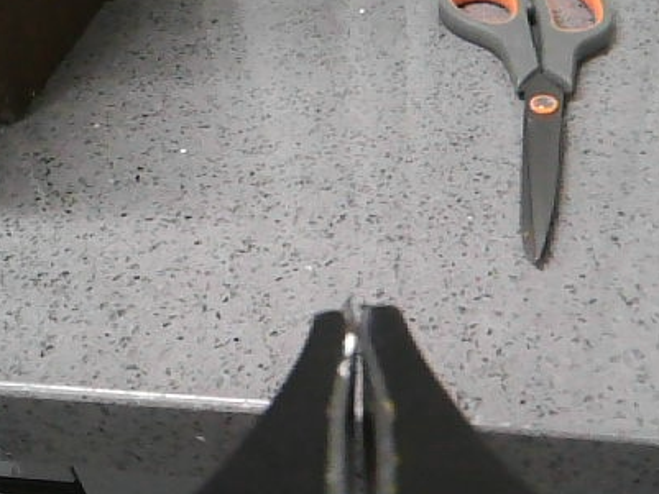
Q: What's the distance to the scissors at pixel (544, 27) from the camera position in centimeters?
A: Somewhere near 36.5 cm.
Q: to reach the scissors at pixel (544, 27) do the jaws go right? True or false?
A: True
